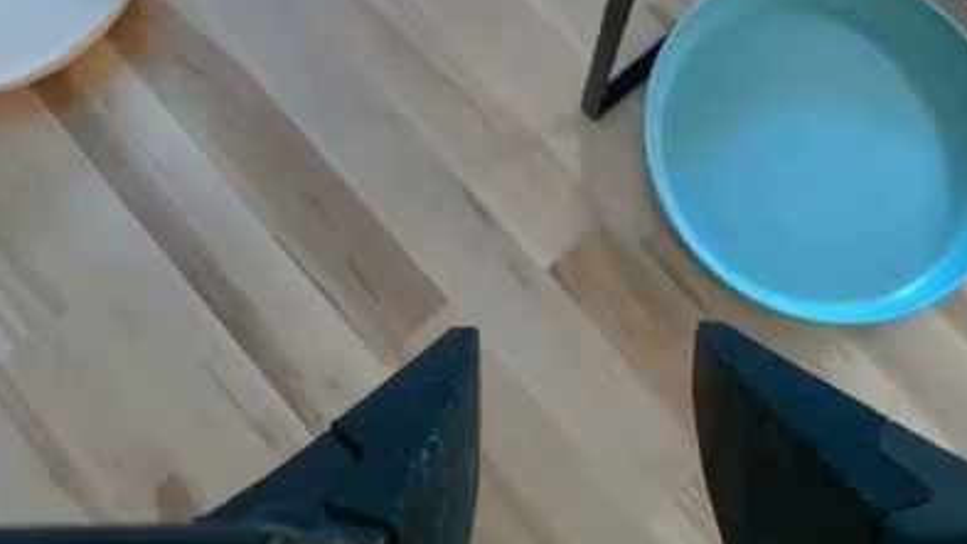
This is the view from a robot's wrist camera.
Q1. To grab the blue plate located at (827, 126), do I steer left or right? Format: JSON
A1. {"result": "right"}

Q2. If the end effector travels 53 cm straight along where it's pointed, does it stop short of the blue plate located at (827, 126)? Format: JSON
A2. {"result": false}

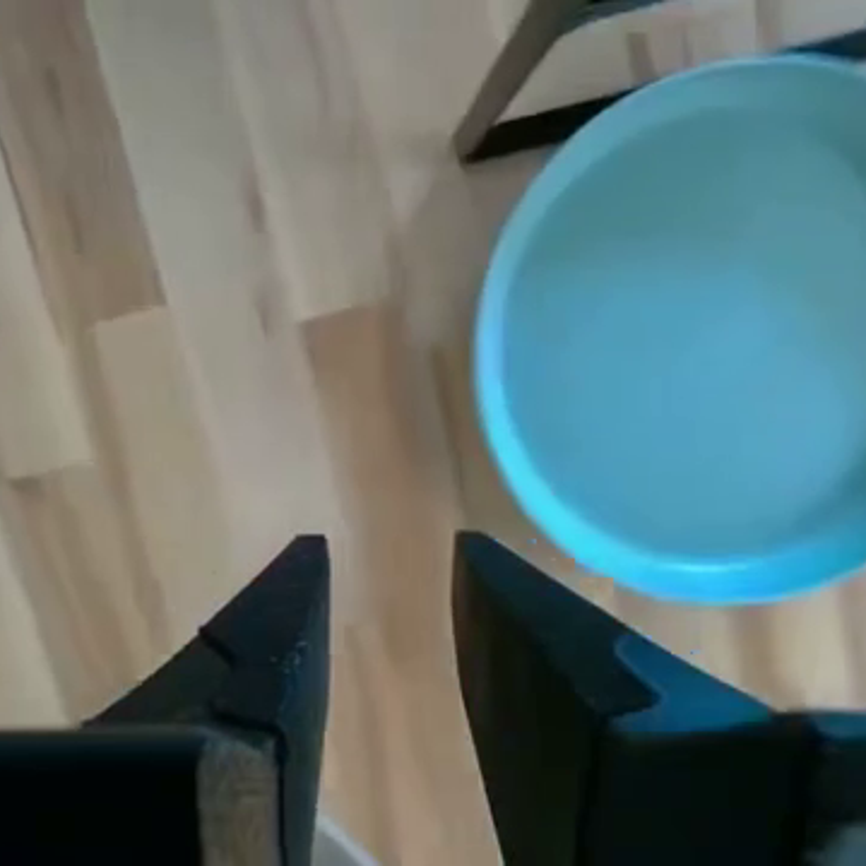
Q3. To grab the blue plate located at (751, 313), do I steer left or right? Format: JSON
A3. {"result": "right"}

Q4. If the end effector travels 44 cm straight along where it's pointed, does it stop short of the blue plate located at (751, 313)? Format: JSON
A4. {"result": false}

